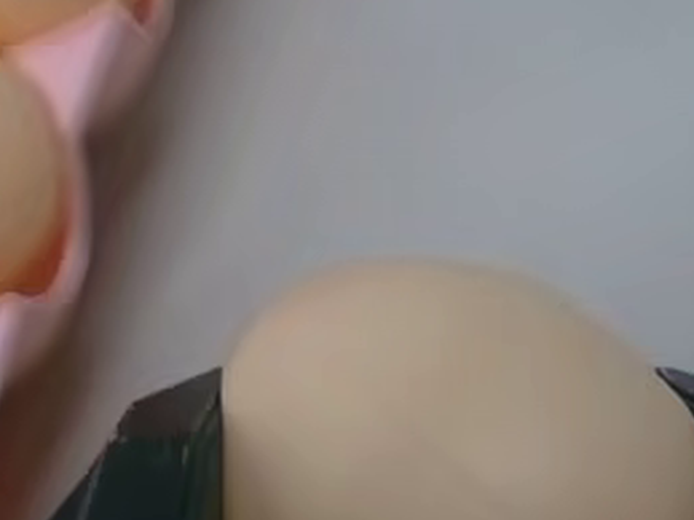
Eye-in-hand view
Input: Has pixel [84, 81] got more than 30 centimetres of space between it and the camera?
Output: No
Input: How far is pixel [531, 438] located from pixel [207, 127]?
Output: Around 9.4 centimetres
Input: distance from pixel [119, 339] to pixel [84, 81]?
Output: Around 3.2 centimetres
Input: is pixel [531, 438] behind pixel [119, 339] depth-wise
Output: No
Input: I need to know: is pixel [363, 448] over 3.3 centimetres from the camera?
Output: Yes
